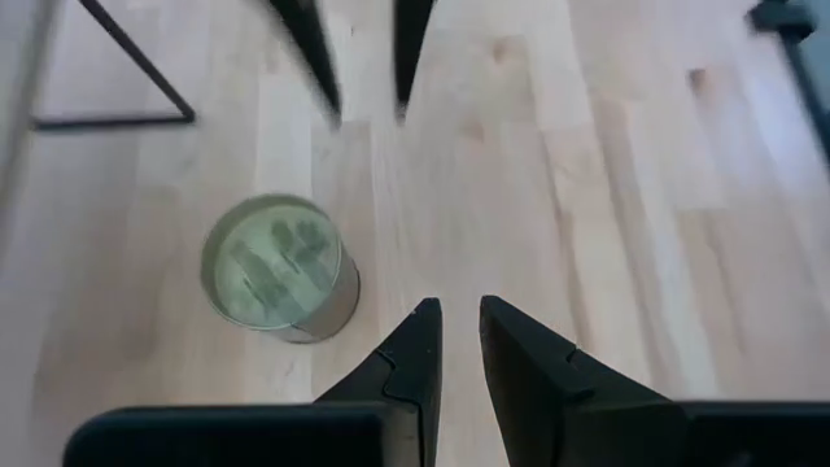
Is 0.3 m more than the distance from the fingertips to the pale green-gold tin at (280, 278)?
Yep.
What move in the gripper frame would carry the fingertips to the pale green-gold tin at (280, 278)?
Left 0.088 m; down 0.046 m; forward 0.116 m.
